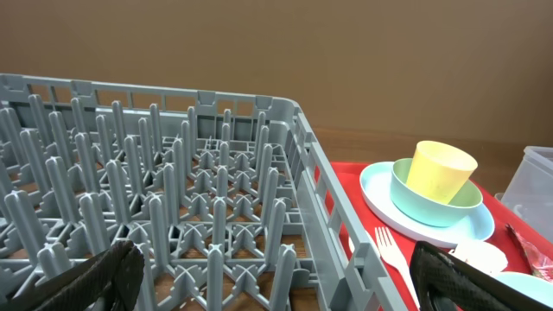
Operator: Along the horizontal axis of the image, is the white plastic fork near column 390, row 253 left or right of the blue plate near column 475, row 227?
Robot: left
Operator: To get to the red wrapper near column 527, row 247 in this view, which way must the white plastic fork near column 390, row 253 slide, left or right?
Robot: right
Operator: Would the gripper's fingertips stop short of the blue plate near column 475, row 227 on a forward move of 0.1 m? Reply YES or NO.
Robot: YES
